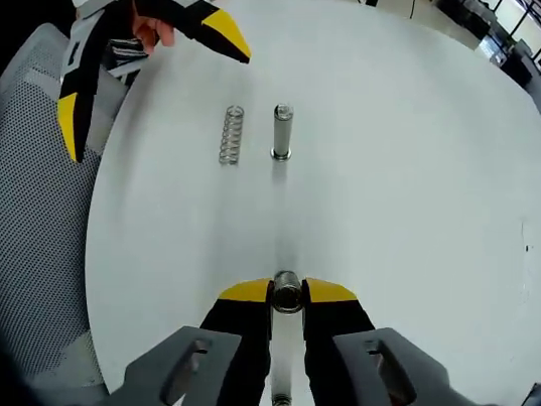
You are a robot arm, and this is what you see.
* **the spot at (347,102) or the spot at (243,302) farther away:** the spot at (347,102)
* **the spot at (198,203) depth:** 162 mm
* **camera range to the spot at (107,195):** 167 mm
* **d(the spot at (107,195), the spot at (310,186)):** 194 mm
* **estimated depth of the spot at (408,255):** 147 mm
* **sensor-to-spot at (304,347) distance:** 132 mm
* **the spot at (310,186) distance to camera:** 163 mm
